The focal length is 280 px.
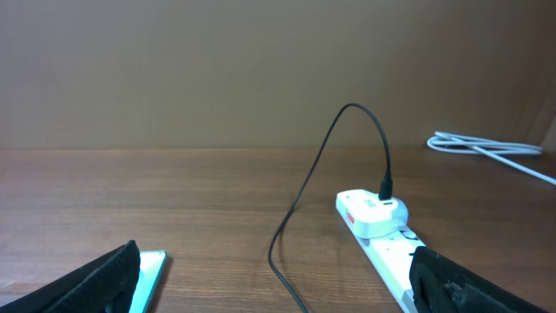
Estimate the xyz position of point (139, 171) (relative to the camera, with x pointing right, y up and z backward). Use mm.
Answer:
(-267, -31, -552)

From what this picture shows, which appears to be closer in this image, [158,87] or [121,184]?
[121,184]

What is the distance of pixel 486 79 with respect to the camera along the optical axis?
55.3 cm

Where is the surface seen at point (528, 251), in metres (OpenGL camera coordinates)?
(0.307, -0.116, -0.339)

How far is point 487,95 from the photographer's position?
566 millimetres

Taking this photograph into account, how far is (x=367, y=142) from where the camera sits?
2.050ft

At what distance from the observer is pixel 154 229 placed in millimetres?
394

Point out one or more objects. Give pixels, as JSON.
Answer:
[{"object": "black charger cable", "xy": [387, 184]}]

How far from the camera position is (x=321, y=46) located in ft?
1.775

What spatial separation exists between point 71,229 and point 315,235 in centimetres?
34.4

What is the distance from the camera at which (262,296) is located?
0.293m

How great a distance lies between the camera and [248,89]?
0.584 meters

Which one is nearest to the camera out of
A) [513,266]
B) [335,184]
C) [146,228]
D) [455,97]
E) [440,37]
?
[513,266]

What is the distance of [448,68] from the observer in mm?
548

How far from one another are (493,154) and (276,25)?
0.491 m

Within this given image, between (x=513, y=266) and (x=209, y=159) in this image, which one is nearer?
(x=513, y=266)

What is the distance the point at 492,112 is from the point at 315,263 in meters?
0.522

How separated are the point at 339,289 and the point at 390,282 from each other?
0.054 m
